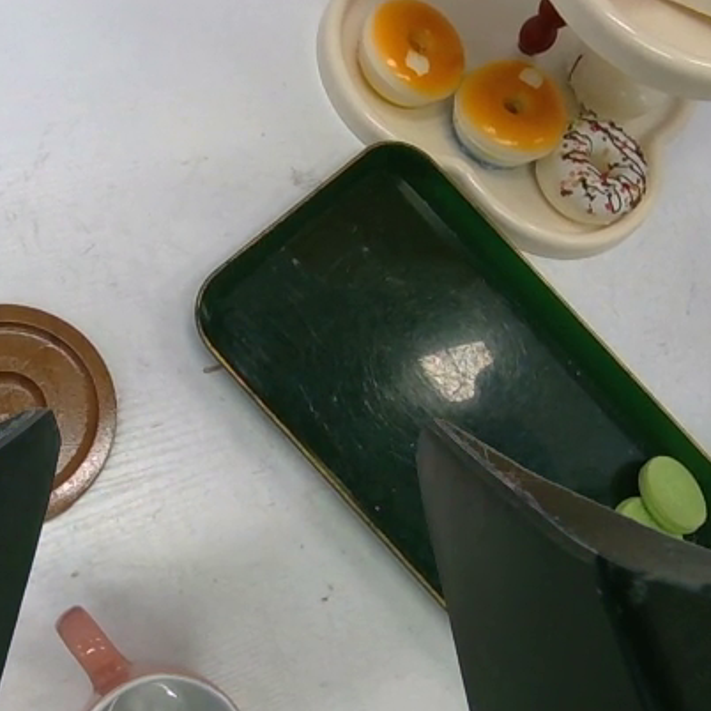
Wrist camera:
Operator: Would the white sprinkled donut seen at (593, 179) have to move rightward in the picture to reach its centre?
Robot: no
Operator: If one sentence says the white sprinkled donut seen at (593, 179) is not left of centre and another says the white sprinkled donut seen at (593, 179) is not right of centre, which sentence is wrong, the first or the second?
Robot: the second
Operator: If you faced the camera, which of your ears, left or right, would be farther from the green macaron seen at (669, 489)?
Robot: right
